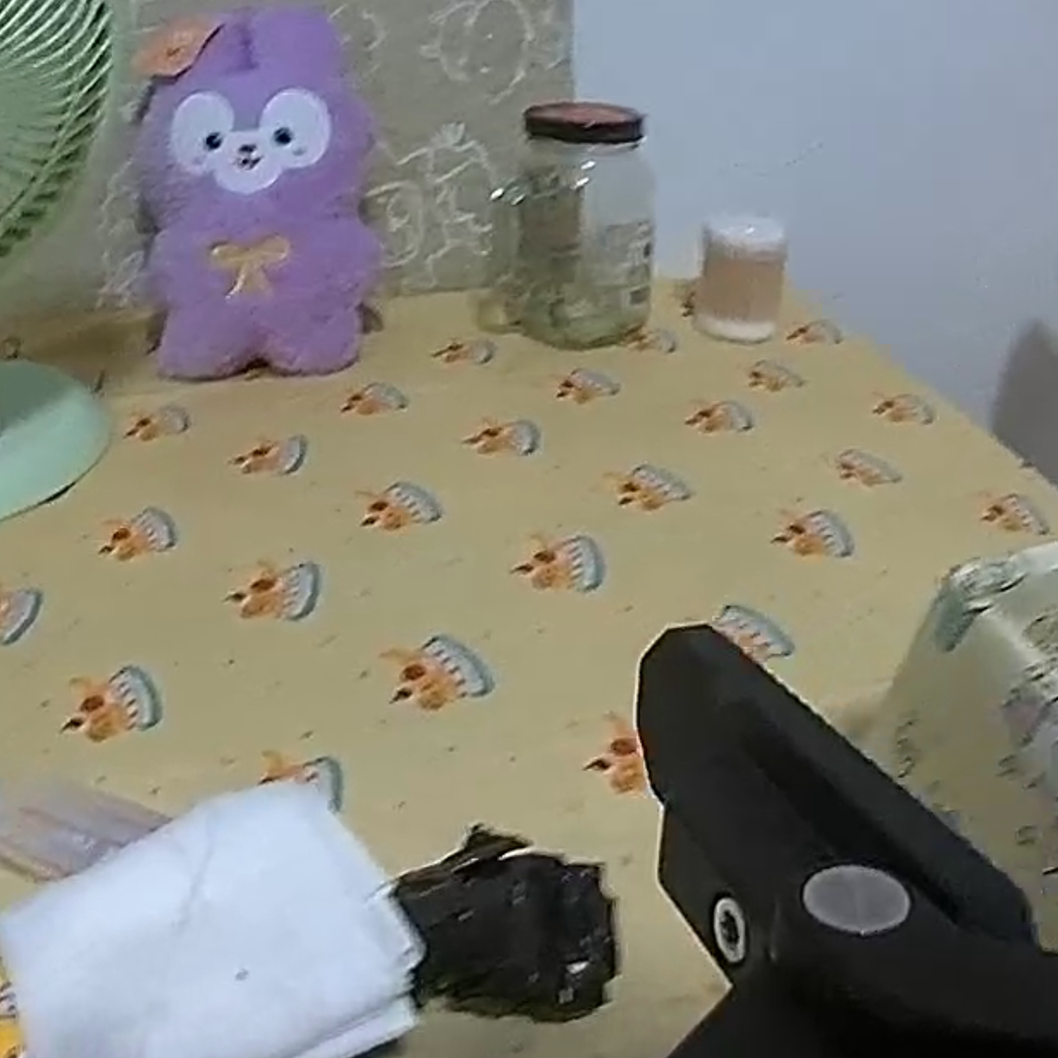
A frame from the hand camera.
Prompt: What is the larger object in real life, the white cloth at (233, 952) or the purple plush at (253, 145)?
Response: the purple plush

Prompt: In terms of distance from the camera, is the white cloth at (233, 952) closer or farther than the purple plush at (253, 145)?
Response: closer

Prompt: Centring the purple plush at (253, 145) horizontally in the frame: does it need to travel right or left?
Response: right

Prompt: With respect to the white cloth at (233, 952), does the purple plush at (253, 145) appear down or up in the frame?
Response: up

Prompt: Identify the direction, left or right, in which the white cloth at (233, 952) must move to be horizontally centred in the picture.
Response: right

